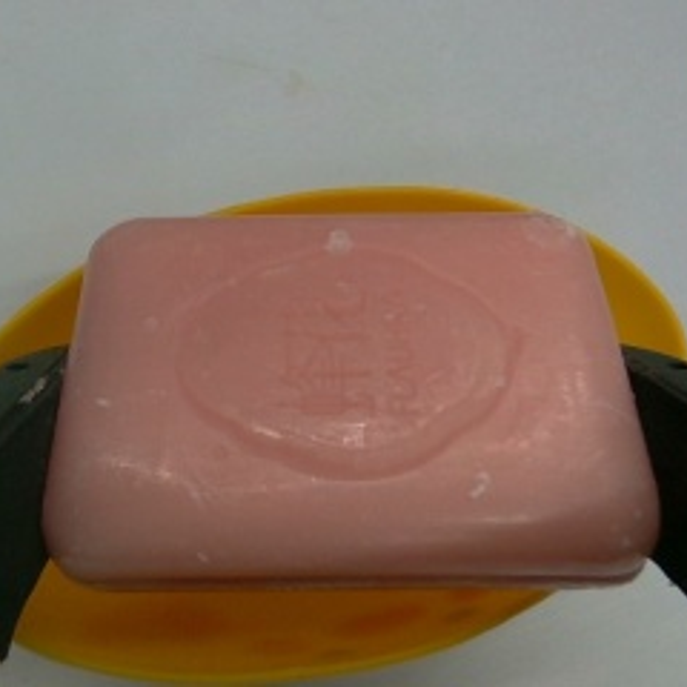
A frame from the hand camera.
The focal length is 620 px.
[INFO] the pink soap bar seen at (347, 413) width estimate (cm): 5
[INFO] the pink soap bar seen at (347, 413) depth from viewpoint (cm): 7
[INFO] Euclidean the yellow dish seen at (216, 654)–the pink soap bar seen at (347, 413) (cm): 5
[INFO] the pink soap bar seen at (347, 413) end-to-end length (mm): 69
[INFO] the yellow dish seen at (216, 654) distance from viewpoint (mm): 97
